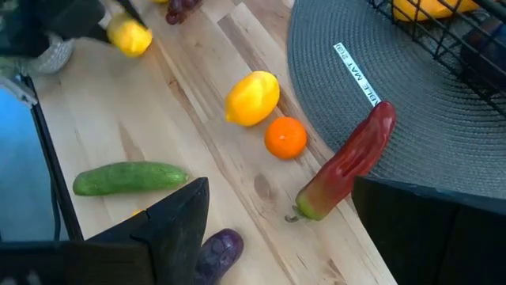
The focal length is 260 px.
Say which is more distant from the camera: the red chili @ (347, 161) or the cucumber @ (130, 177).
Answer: I think the cucumber.
